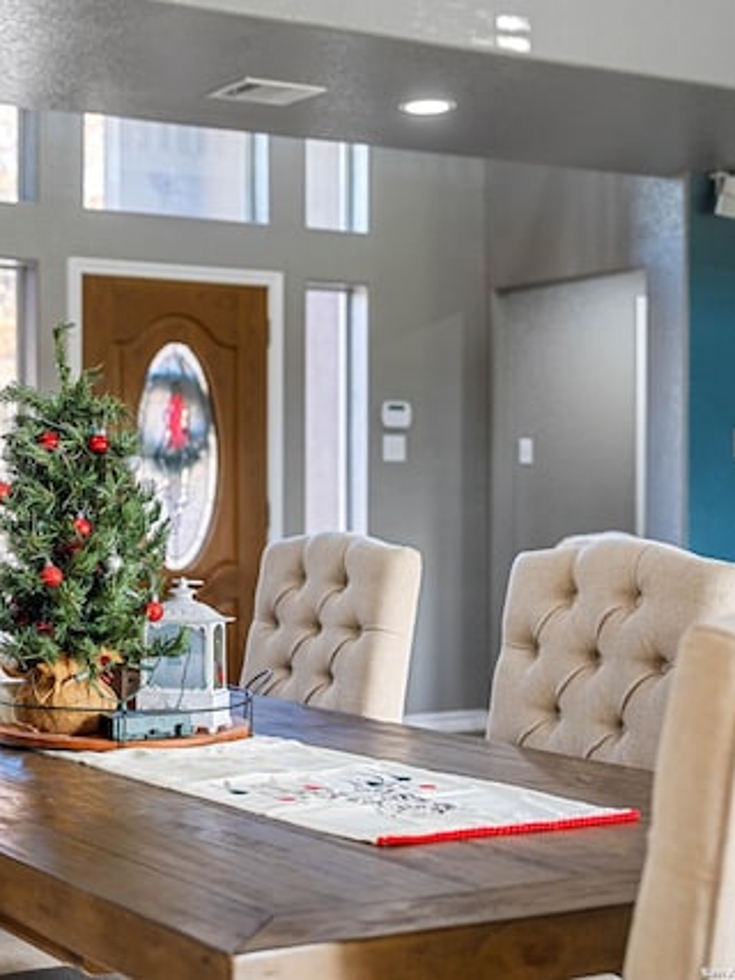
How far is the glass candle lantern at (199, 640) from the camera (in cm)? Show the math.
Edge pixels: (182, 577), (183, 733)
True size ~ 25.0 cm
Size in the image = sqrt((183 - 182)**2 + (733 - 577)**2) = 156 px
Focal length ~ 1750 px
Depth = focal length * true size / size in the image = 1750 * 25.0 / 156 = 280.4 cm
